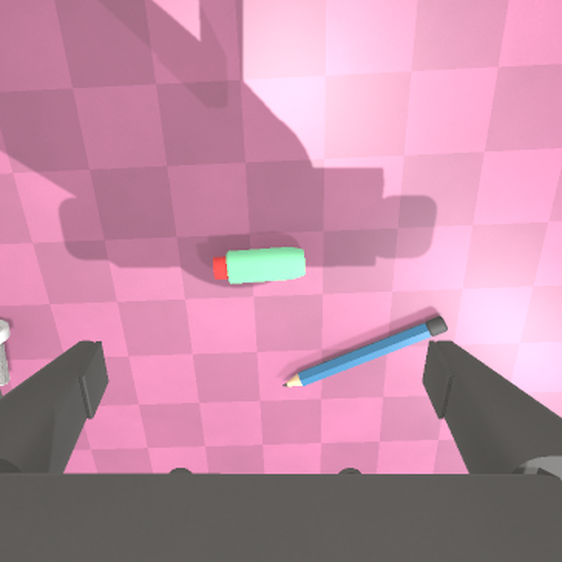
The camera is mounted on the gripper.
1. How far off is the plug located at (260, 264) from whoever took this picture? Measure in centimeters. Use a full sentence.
The plug located at (260, 264) lies at roughly 21 cm from the camera.
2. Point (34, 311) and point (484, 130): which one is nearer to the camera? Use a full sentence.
In this photo, of point (34, 311) and point (484, 130), the one closer to the camera is point (484, 130).
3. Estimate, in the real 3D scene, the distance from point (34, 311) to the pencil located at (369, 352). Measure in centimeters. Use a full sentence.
The direct distance between point (34, 311) and the pencil located at (369, 352) works out to 17 cm.
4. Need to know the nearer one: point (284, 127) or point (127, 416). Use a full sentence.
Between point (127, 416) and point (284, 127), the nearer to the camera turns out to be point (284, 127).
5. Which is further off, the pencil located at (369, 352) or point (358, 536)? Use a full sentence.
Ranking the pencil located at (369, 352) and point (358, 536) by depth, the farther comes out as the pencil located at (369, 352).
